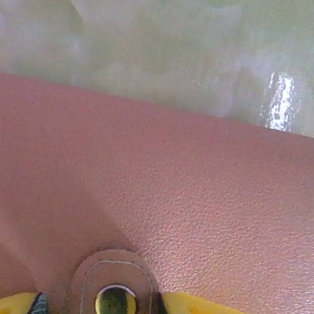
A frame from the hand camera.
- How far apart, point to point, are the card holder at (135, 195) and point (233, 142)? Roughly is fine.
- Looks like 3 centimetres.
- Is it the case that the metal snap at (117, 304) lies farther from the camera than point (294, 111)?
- No.
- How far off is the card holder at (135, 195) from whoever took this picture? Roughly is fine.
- The card holder at (135, 195) sits about 9 centimetres away.
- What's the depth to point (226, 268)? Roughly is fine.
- I'd estimate 9 centimetres.
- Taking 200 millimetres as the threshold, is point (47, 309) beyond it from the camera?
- No.
